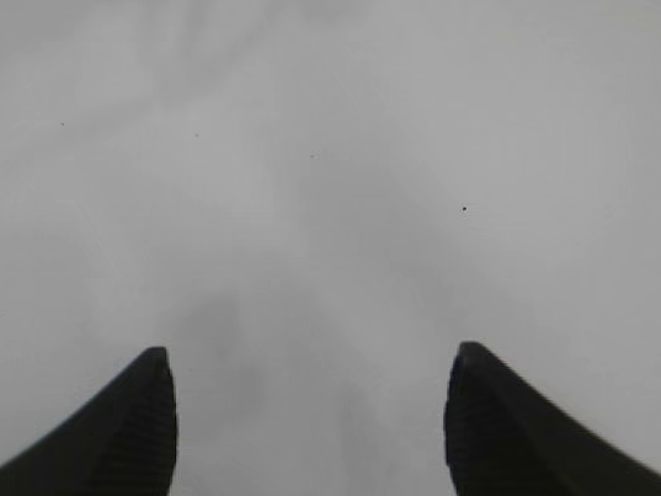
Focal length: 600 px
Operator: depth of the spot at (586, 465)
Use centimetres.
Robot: The depth is 7.8 centimetres.
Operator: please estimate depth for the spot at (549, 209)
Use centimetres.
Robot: Roughly 27.0 centimetres.
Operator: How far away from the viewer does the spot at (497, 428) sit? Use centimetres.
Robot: Estimated at 9.4 centimetres.
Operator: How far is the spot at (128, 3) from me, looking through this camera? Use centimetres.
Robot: Somewhere near 26.1 centimetres.
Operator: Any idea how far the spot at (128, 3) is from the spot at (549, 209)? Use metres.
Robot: Looks like 0.206 metres.
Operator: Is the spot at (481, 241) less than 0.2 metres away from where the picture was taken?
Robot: No.
